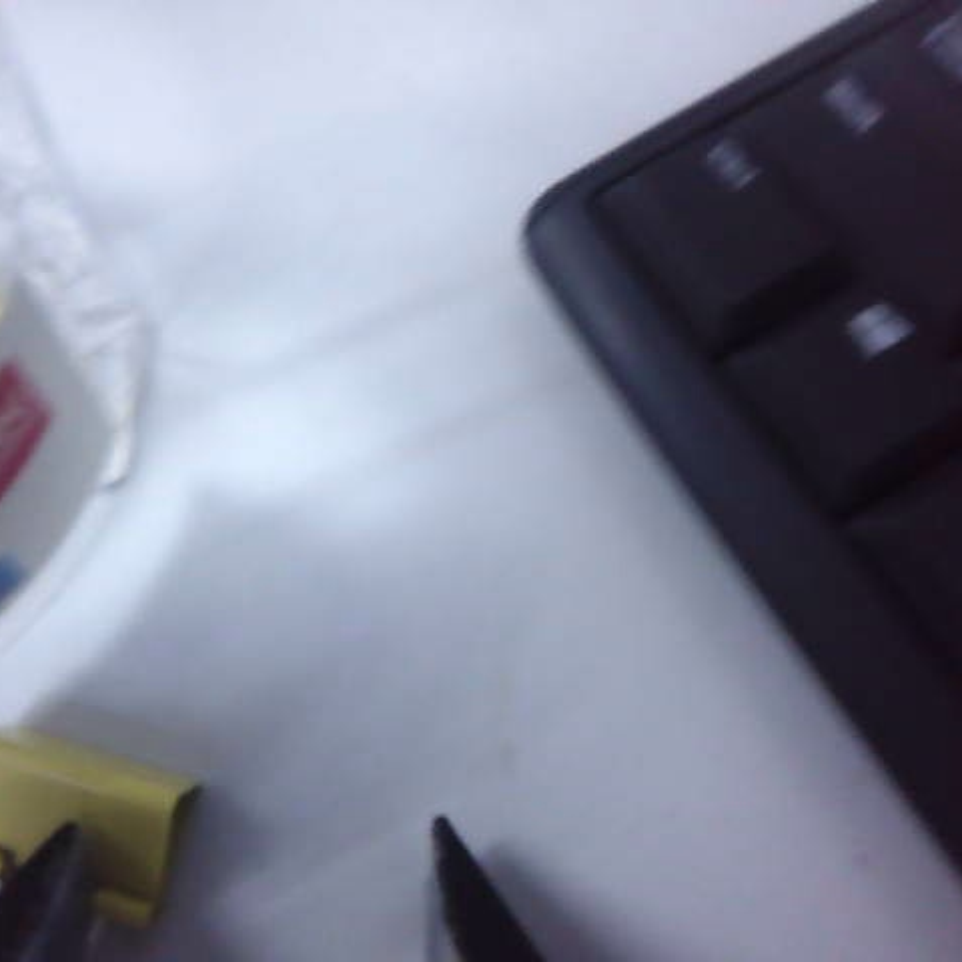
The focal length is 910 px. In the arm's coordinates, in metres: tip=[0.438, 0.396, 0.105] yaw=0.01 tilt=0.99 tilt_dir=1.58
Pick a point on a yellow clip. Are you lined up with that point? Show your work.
Yellow clip: at (33, 782)
Spot straight below the gripper: (275, 842)
Gap right in the picture: about -0.027 m
Gap up in the picture: about 0.005 m
Picture right, in the arm's axes = (cos(yaw), sin(yaw)) = (cos(0.01), sin(0.01)) = (1.000, 0.010)
Picture up, in the arm's axes = (-sin(yaw), cos(yaw)) = (-0.010, 1.000)
Move = gap right * picture right + gap up * picture up = -0.027 * (1.000, 0.010) + 0.005 * (-0.010, 1.000) = (-0.027, 0.005) m
Target = tip + move = (0.438, 0.396) + (-0.027, 0.005) = (0.411, 0.401) m
Length of the move = sqrt((-0.027)^2 + 0.005^2) = 0.027 m
Lined up (within 0.02 m)? 0.027 >= 0.02, so no
